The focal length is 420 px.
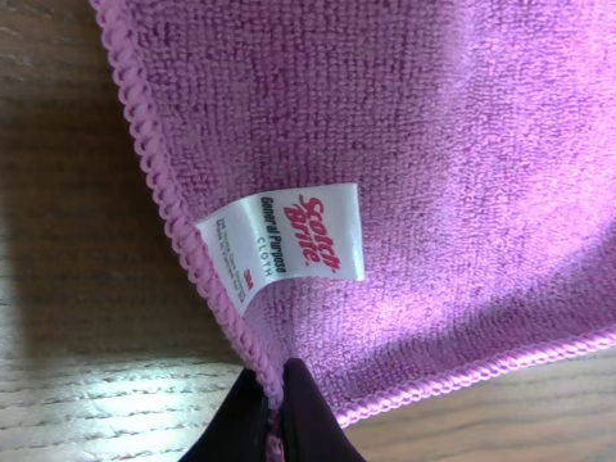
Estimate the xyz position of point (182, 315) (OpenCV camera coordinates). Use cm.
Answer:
(-2.7, 1.8, 8.9)

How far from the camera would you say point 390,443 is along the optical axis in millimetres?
129

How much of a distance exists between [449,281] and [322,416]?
5.8 centimetres

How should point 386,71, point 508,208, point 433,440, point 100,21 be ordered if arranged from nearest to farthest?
point 100,21 → point 386,71 → point 508,208 → point 433,440

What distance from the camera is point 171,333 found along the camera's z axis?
0.293ft

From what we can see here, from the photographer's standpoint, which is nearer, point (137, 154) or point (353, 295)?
point (137, 154)

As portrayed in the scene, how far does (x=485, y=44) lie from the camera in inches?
3.66

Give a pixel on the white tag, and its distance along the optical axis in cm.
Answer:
(282, 247), 8.6 cm

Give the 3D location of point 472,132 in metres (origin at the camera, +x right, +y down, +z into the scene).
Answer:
(0.037, -0.022, 0.099)

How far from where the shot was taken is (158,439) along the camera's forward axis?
0.317 feet

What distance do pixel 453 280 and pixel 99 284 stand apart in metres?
0.085

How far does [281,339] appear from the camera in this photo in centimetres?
9.6

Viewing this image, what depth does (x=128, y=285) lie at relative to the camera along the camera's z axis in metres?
0.082

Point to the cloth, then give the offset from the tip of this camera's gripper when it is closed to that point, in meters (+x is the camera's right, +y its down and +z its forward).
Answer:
(438, 153), offset (0.038, -0.051, 0.002)

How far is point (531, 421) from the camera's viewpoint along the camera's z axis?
0.505ft

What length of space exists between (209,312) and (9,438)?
0.050 m

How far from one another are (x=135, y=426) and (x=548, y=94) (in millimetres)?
125

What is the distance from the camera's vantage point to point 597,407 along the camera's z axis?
6.58 inches

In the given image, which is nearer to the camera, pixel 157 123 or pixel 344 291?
pixel 157 123
